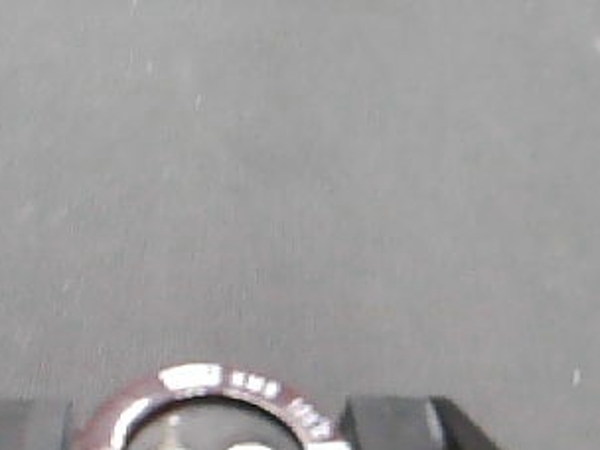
What's the depth to the surface at (105, 334)?
(A) 42.7 cm
(B) 29.9 cm
(A)

Would you say the surface at (143, 421) is behind the surface at (429, 314), depth-wise, from the camera's view?
(A) Yes
(B) No
(B)

Based on this photo, what's the distance between the surface at (91, 281) and the surface at (129, 83)?
(A) 14.2 cm
(B) 7.3 cm
(C) 27.5 cm
(A)

